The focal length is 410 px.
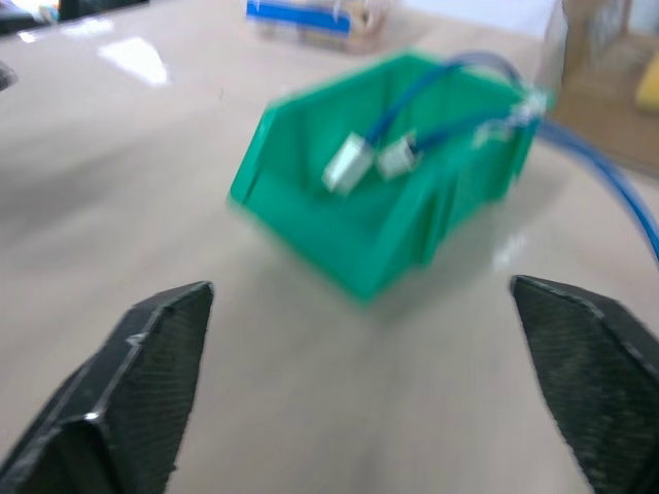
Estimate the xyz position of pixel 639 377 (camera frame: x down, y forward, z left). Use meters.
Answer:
(0.020, 0.060, -0.048)

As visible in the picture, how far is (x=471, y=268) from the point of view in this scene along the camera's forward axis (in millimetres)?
239

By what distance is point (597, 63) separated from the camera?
12.64 inches

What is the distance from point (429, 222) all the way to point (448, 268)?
0.041m

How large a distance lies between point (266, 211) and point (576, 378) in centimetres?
18.9

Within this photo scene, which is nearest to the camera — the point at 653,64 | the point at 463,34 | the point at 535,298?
the point at 535,298

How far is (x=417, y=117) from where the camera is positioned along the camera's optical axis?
294 millimetres

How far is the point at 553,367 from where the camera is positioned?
0.269 ft

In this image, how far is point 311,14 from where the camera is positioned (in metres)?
0.464

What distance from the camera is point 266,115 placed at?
0.243 m

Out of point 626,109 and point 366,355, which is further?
point 626,109

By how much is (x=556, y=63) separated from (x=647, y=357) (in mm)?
360

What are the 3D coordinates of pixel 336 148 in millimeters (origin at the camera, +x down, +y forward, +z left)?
(-68, 281, -8)

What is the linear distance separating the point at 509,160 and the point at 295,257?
15.1cm

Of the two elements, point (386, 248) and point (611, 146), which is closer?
point (386, 248)

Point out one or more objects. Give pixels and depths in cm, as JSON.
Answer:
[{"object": "coupler", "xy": [348, 166], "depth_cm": 27.4}, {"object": "bin", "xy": [310, 221], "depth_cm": 22.5}]

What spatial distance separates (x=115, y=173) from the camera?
0.328 m

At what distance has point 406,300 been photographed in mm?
226
